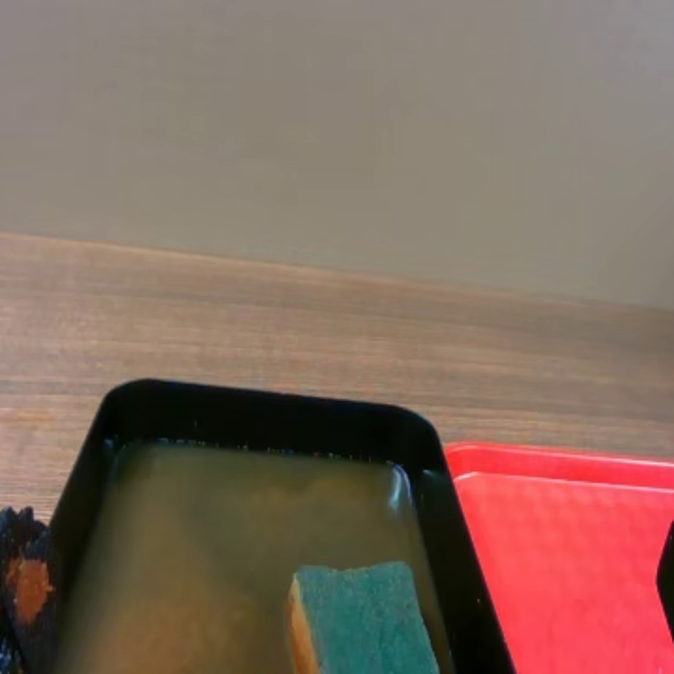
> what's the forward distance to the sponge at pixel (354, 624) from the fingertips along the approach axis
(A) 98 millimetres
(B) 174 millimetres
(A) 98 millimetres
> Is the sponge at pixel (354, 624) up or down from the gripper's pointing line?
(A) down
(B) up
(A) down
